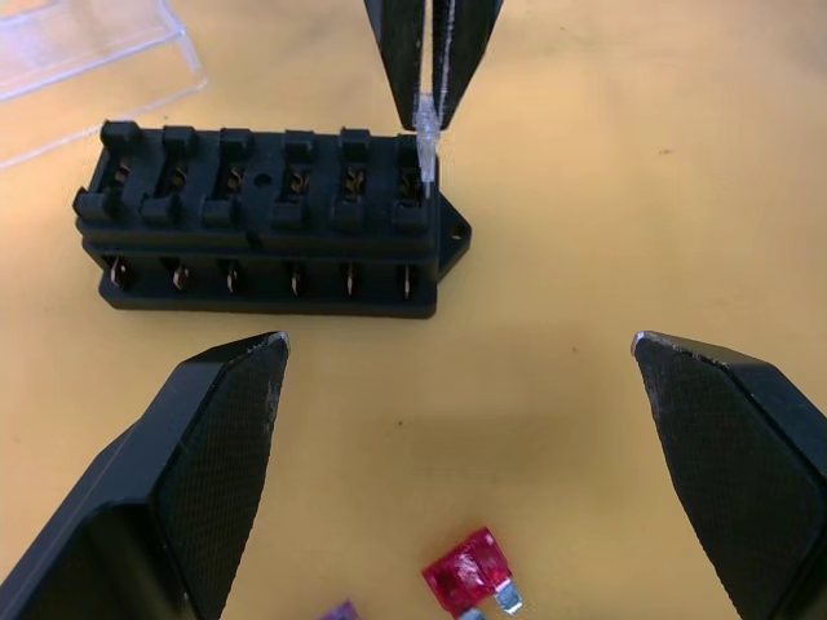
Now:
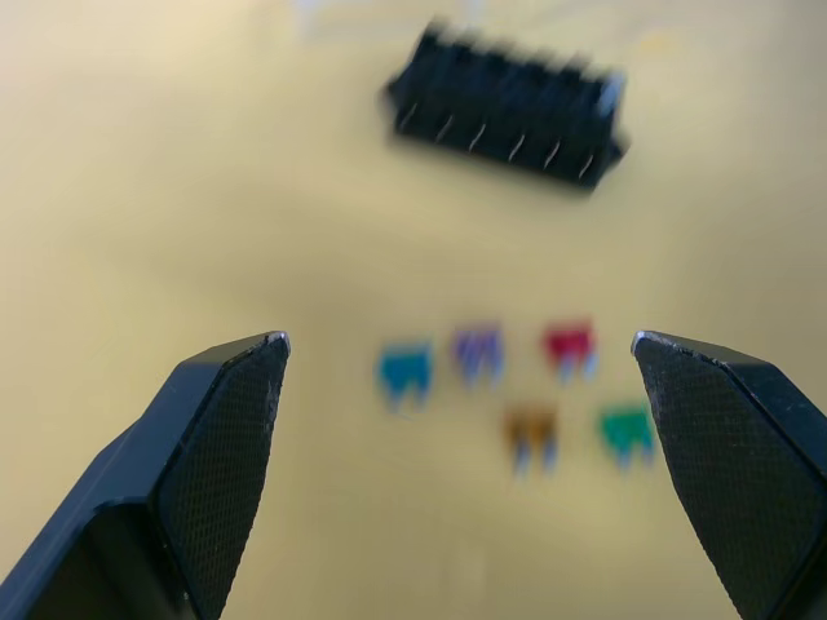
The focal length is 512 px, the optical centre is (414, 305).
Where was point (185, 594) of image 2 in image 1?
on the gripper
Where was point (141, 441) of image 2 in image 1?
on the gripper
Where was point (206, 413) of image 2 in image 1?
on the gripper
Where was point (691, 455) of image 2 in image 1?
on the gripper
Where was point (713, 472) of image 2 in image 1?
on the gripper
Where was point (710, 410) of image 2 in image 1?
on the gripper
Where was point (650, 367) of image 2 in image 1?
on the gripper
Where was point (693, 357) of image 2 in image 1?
on the gripper
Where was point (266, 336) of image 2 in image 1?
on the gripper
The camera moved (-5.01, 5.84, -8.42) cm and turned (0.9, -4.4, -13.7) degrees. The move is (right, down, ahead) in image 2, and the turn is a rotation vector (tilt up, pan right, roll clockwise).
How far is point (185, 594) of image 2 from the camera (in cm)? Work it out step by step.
Same point in image 1: it moves with the camera, so can't triangulate
Depth ≈ 6.2 cm
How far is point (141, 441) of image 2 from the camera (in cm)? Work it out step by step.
Same point in image 1: it moves with the camera, so can't triangulate
Depth ≈ 6.1 cm
